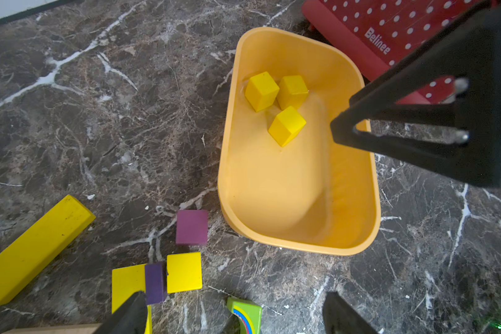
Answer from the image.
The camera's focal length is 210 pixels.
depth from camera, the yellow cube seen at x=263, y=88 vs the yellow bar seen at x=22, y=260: farther
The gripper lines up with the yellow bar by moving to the left.
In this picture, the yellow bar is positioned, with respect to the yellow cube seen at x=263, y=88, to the left.
